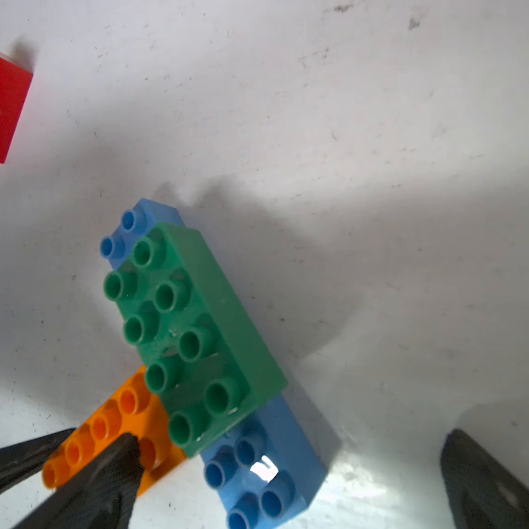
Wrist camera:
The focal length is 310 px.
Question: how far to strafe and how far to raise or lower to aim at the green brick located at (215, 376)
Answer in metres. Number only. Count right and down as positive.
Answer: (-0.024, -0.022)

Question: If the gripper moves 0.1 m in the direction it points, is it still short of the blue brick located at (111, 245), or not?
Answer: No.

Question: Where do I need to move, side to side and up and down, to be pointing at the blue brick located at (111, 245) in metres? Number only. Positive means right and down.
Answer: (-0.078, -0.039)

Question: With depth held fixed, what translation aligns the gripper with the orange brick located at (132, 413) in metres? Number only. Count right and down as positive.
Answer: (-0.052, -0.006)

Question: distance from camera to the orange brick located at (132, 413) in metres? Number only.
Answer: 0.098

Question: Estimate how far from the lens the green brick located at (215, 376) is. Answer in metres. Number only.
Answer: 0.090

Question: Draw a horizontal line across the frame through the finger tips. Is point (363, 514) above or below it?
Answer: Below.

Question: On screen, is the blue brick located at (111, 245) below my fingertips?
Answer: No.

